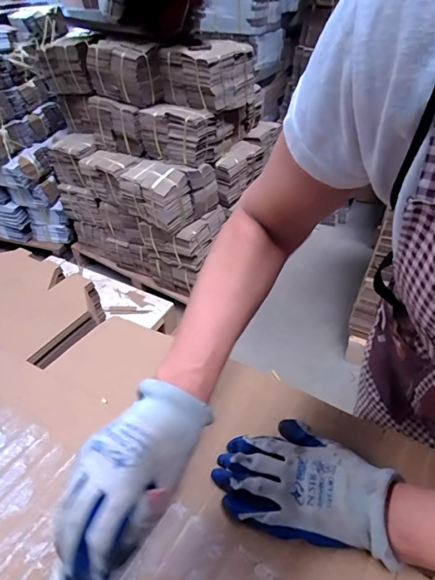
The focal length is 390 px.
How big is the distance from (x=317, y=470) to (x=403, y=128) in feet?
1.006

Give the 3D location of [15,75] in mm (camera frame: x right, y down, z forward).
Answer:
(-903, -957, 1763)

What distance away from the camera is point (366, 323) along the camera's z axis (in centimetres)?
139.9

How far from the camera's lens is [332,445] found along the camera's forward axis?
15.96 inches

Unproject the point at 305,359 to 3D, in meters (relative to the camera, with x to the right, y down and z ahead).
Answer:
(0.346, 0.272, 1.547)

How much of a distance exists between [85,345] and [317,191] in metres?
0.460

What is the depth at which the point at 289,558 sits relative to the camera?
14.14 inches

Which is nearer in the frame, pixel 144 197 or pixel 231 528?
pixel 231 528

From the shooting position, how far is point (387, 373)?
1.900 feet

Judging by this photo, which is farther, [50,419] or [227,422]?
[50,419]

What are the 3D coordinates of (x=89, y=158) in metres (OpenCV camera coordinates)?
(-0.531, -0.545, 1.631)

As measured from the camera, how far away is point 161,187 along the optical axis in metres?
1.389

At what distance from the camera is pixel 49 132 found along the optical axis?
6.468 ft

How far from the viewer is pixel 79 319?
125.7 cm

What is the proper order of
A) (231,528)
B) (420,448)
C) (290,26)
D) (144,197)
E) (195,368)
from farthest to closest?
(290,26) > (144,197) > (420,448) > (231,528) > (195,368)

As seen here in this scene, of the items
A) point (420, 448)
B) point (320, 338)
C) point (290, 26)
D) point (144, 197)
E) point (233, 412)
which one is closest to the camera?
point (420, 448)

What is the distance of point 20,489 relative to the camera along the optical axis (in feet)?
1.404

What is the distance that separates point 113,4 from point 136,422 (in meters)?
1.764

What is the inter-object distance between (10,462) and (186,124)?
3.950 feet

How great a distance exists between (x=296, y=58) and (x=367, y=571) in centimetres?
229.7

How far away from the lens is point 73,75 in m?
1.666

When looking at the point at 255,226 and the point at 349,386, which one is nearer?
the point at 255,226

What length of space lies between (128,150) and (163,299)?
24.75 inches
